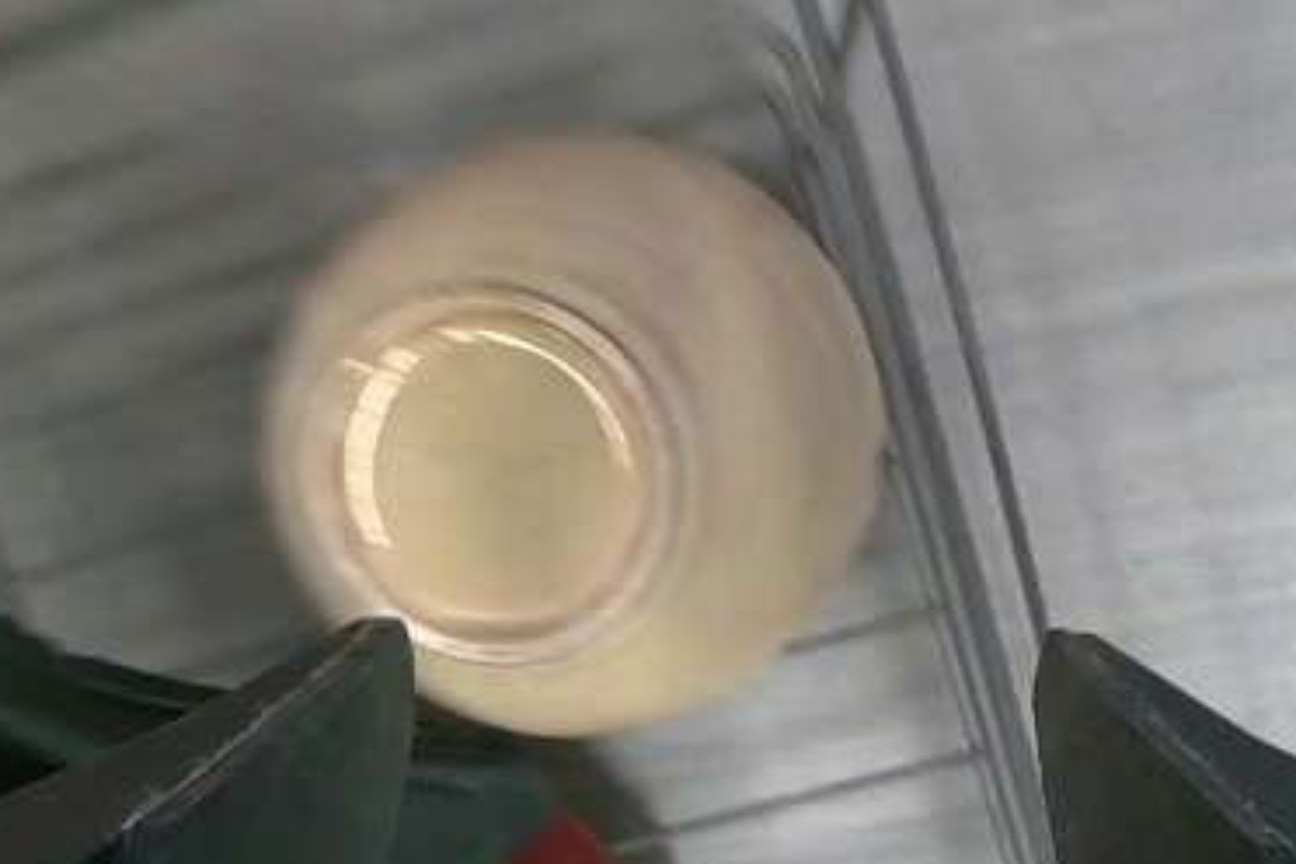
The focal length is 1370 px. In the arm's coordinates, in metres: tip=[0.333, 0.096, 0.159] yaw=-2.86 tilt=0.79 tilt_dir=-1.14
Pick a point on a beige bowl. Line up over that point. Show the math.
Beige bowl: at (569, 433)
Spot straight below the gripper: (786, 574)
Error right in the image ≈ -0.032 m
Error up in the image ≈ 0.022 m
Image right, in the arm's axes = (cos(yaw), sin(yaw)) = (cos(-2.86), sin(-2.86)) = (-0.961, -0.278)
Image up, in the arm's axes = (-sin(yaw), cos(yaw)) = (0.278, -0.961)
Move = error right × image right + error up × image up = -0.032 × (-0.961, -0.278) + 0.022 × (0.278, -0.961) = (0.037, -0.012) m
Goal = tip + move = (0.333, 0.096) + (0.037, -0.012) = (0.370, 0.084) m
Length of the move = √(0.037² + (-0.012)²) = 0.039 m
Already lined up (within 0.02 m)? 0.039 ≥ 0.02, so no
